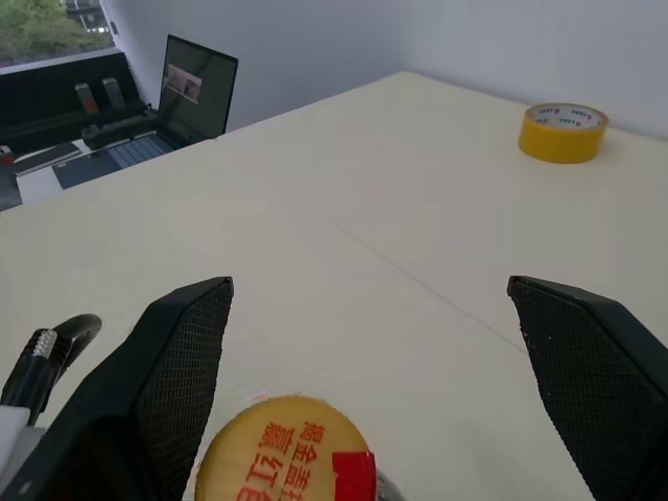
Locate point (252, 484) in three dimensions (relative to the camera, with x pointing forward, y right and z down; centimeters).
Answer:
(7.6, -1.4, 4.4)

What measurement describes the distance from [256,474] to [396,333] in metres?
0.234

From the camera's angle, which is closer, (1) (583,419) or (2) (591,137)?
(1) (583,419)

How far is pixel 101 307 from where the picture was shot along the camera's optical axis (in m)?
0.345

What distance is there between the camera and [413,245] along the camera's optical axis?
1.248 feet

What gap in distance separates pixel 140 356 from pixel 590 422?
7.7 centimetres

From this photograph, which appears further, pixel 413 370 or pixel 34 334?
pixel 413 370

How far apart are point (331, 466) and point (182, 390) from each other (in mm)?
32

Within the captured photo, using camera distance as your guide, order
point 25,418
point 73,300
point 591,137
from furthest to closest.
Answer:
point 591,137, point 73,300, point 25,418

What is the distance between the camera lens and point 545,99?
60.3 centimetres

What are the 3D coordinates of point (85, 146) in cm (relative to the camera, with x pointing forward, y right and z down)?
(90.7, -53.8, -22.8)

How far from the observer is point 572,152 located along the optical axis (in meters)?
0.470

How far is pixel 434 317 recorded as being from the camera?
31.0 cm

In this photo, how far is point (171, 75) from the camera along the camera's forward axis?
897 millimetres

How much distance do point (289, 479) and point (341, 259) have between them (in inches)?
11.75

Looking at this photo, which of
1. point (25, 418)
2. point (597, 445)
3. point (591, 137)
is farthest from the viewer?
point (591, 137)

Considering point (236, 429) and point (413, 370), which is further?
point (413, 370)

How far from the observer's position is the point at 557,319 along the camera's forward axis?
8.2 centimetres

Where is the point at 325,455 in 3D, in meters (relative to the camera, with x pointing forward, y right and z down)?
(0.081, -0.001, 0.041)

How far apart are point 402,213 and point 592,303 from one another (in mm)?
352

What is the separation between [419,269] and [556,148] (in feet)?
0.846

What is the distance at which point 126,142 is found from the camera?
3.002ft

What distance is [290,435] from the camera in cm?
8.2
